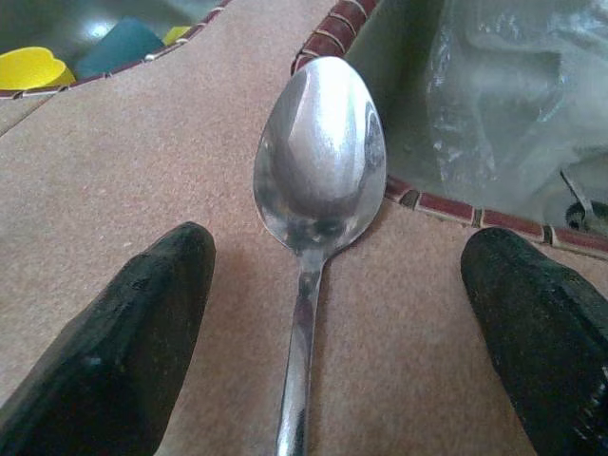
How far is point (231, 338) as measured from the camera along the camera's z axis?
9.7cm

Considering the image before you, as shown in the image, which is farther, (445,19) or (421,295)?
(445,19)

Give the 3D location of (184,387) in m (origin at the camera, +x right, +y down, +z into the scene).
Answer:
(-0.028, 0.039, 0.091)

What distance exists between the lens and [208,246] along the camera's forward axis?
9.5 centimetres

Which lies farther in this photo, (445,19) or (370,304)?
(445,19)

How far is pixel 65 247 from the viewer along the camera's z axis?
119mm

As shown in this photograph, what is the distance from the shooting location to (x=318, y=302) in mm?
102

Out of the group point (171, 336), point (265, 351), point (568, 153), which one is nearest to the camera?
point (171, 336)

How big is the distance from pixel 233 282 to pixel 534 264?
0.073m

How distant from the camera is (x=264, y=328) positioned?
9.8 centimetres

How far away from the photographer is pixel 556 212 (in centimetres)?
30.0

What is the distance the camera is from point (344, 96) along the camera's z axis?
108mm

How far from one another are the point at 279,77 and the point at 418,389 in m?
0.134

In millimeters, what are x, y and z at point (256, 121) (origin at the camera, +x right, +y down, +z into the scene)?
(-18, -39, 149)

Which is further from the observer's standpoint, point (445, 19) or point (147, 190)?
point (445, 19)

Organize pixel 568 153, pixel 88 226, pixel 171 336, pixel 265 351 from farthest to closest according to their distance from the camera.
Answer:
pixel 568 153, pixel 88 226, pixel 265 351, pixel 171 336

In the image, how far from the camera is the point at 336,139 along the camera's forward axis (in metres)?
0.107

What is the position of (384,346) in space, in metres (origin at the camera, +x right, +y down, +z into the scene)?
(0.020, 0.031, 0.094)

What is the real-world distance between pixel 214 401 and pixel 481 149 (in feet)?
0.983

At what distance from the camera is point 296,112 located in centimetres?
11.1

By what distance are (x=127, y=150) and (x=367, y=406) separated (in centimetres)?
12.1
